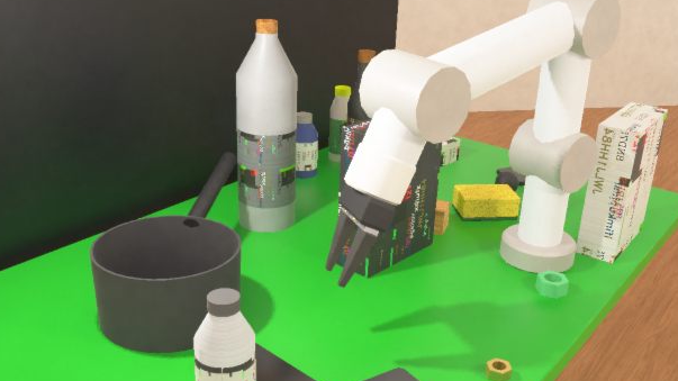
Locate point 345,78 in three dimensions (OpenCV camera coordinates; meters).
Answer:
(0.015, -0.233, 1.574)

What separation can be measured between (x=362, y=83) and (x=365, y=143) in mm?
67

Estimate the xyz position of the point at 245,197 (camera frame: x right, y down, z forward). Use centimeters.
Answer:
(-14.0, 1.0, 115.1)

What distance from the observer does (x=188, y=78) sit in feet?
4.043

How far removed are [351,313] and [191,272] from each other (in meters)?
0.220

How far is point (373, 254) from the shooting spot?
3.378 feet

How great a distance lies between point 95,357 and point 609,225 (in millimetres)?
723

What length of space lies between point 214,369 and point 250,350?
36 millimetres

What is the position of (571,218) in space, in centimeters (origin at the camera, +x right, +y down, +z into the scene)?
(39.6, 4.7, 125.3)

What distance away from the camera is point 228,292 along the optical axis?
70.5cm

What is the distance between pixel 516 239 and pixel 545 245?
0.144 feet

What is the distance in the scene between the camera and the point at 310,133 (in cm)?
135.0

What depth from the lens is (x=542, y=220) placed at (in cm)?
105.4

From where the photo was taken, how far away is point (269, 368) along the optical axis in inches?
32.56

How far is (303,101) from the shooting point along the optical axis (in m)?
1.481

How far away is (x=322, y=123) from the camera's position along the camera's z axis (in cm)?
154.9

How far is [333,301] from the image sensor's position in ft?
3.205
